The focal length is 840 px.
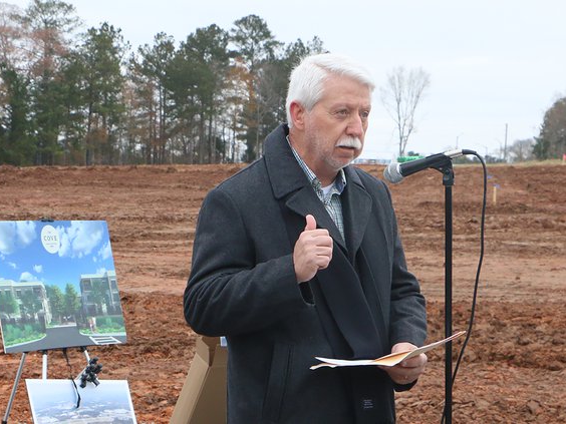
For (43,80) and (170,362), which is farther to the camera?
(43,80)

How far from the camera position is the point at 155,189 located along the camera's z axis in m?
31.7

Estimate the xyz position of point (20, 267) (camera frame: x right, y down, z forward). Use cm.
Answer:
(-150, 32, 480)

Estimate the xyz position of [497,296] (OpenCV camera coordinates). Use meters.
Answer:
(3.18, 1.25, 12.51)

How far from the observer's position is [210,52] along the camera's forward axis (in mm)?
58415

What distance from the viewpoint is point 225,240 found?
8.75ft

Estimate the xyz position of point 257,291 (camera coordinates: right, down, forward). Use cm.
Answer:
(-8, 24, 251)

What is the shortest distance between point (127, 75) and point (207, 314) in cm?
5768

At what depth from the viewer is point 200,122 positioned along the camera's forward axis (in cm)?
5794

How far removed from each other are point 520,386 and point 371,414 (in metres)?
4.73

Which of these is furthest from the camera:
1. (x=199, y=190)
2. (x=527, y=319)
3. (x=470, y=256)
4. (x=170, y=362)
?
(x=199, y=190)

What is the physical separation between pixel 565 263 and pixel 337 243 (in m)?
14.3

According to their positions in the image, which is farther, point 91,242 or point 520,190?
point 520,190

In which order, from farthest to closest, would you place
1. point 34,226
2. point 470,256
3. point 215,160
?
point 215,160 > point 470,256 > point 34,226

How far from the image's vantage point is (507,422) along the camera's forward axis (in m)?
5.98

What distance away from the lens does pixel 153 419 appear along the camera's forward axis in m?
6.26

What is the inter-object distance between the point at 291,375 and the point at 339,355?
0.17 meters

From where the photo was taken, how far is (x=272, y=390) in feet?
8.57

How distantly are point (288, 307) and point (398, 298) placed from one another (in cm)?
64

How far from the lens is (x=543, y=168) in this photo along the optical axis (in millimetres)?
37634

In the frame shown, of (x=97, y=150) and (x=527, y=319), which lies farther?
(x=97, y=150)

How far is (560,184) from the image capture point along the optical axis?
33000 millimetres

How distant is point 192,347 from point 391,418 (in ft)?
19.9
